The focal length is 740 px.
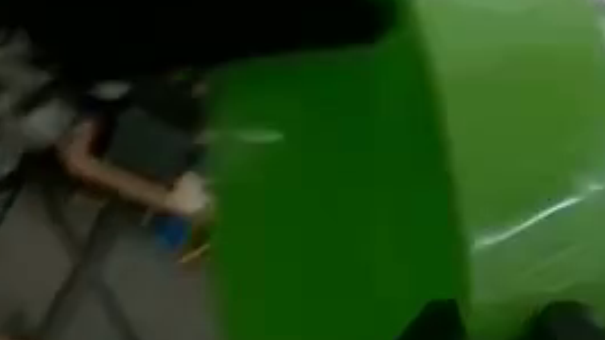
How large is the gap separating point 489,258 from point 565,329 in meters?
0.01

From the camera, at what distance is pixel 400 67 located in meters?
0.18

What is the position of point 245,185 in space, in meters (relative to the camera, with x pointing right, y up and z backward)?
(-0.014, -0.004, -0.191)

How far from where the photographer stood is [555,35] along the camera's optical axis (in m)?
0.10

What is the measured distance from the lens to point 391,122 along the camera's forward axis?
17.7 centimetres

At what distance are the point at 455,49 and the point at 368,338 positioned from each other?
0.09 meters

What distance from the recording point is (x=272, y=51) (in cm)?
18.1

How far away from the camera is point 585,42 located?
105mm

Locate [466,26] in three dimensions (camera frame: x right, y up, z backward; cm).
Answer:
(2.3, 2.0, -9.9)

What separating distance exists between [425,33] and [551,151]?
2.3 centimetres

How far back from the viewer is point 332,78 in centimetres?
18.3

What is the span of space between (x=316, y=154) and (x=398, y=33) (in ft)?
0.12

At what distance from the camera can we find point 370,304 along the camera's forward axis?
17.4 cm

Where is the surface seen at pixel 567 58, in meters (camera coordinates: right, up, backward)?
(0.038, 0.016, -0.102)

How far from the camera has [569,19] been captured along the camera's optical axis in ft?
0.35

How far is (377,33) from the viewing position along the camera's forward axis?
17.7 cm
